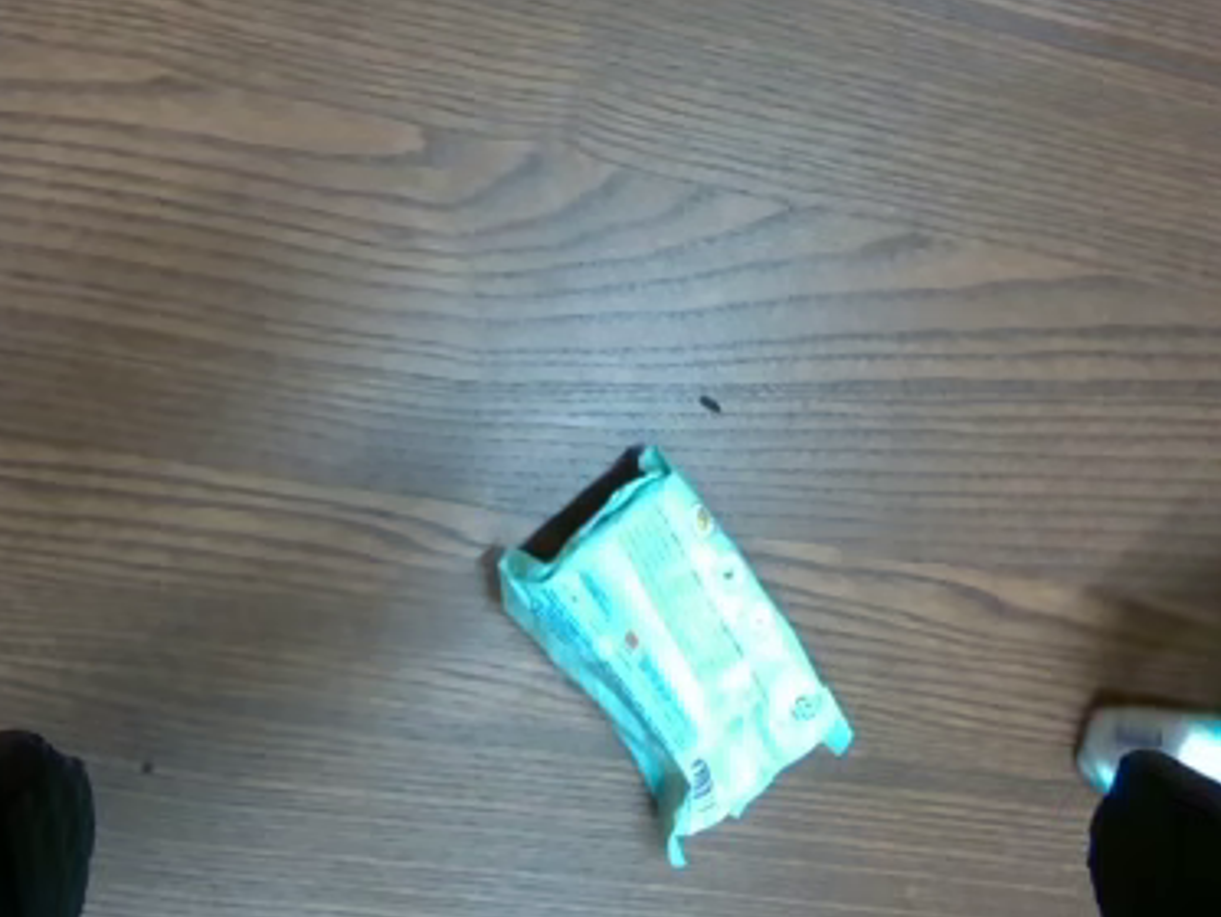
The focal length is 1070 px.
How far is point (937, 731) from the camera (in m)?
0.389
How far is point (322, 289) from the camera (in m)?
0.348
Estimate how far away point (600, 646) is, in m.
0.333
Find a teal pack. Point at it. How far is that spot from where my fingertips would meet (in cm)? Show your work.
Where the fingertips would meet: at (575, 799), depth ≈ 9.5 cm
Teal pack: at (649, 614), depth ≈ 33.8 cm
Ahead = object depth - fingertip depth = 33.8 - 9.5 = 24.3 cm
Right of the fingertips ≈ 2.1 cm
Down from the fingertips ≈ 2.7 cm
Distance = √(ahead² + right² + down²) = √(24.3² + 2.1² + 2.7²) = 24.5 cm
